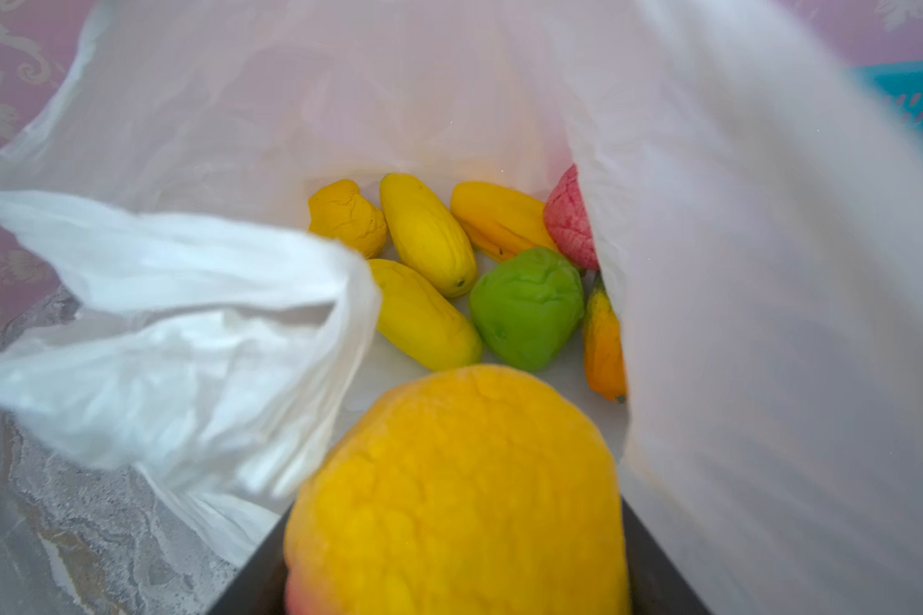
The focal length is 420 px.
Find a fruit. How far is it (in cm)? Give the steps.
Pixel: (427, 232)
Edges: (383, 180), (467, 292)
Span in pixels = √((467 − 383)² + (292 − 180)²) = 140 px
True span ≈ 11.6 cm
Depth = focal length × true span ÷ span in pixels = 420 × 11.6 ÷ 140 = 34.8 cm
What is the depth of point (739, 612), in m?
0.137
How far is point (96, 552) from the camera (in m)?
0.251
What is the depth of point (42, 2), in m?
0.367
